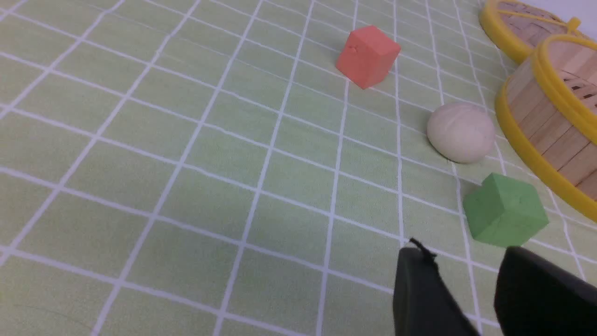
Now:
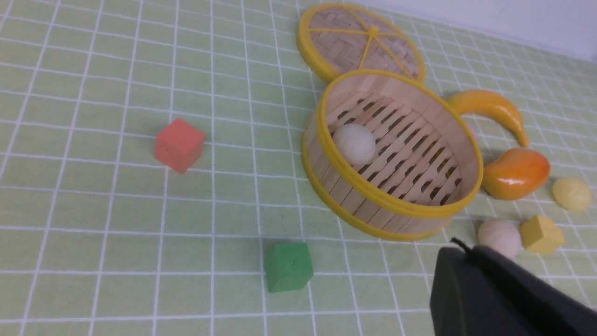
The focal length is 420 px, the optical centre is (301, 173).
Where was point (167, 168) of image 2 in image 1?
[347, 79]
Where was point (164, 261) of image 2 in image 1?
[343, 162]
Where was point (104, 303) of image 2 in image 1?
[273, 178]
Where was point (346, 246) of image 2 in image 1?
[566, 222]
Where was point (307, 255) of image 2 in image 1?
[536, 199]
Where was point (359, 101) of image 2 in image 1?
[563, 80]
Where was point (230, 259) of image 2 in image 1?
[420, 186]
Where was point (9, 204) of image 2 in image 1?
[182, 55]
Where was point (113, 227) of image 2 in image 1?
[288, 111]
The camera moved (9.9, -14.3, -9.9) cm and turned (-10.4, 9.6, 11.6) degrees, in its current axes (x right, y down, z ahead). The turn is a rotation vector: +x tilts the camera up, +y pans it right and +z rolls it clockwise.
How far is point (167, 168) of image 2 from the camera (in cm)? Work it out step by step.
Same point in image 1: (347, 79)
Lens distortion: small
Corrected for the turn = (347, 79) rotated by (10.4, -9.6, -11.6) degrees = (248, -6)
Shift in y = -6 - 168 = -174 px
Pixels from centre = -6 - 173 = -179 px
Depth = (focal length * move down - pixels from centre * move ahead) / shift = (420 * (-14.3) - (-179) * (-9.9)) / (-174) = (-6006 - 1772.1) / (-174) = -7778.1 / (-174) = 44.7 cm
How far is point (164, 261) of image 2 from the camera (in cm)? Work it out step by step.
Same point in image 1: (343, 162)
Lens distortion: small
Corrected for the turn = (343, 162) rotated by (10.4, -9.6, -11.6) degrees = (262, 84)
Shift in y = 84 - 261 = -177 px
Pixels from centre = 84 - 173 = -89 px
Depth = (focal length * move down - pixels from centre * move ahead) / shift = (420 * (-14.3) - (-89) * (-9.9)) / (-177) = (-6006 - 881.1) / (-177) = -6887.1 / (-177) = 38.9 cm
